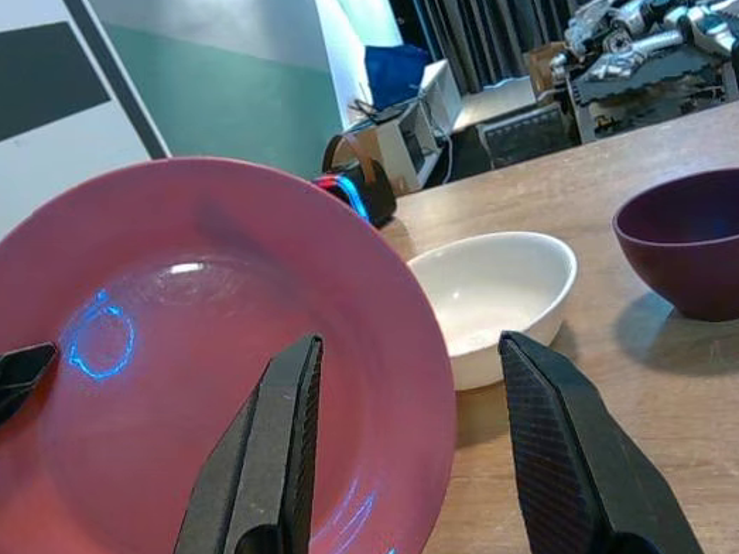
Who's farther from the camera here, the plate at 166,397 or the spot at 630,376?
The spot at 630,376.

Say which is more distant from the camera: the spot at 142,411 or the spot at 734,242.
The spot at 734,242.

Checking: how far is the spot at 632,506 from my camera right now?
6.9 cm.

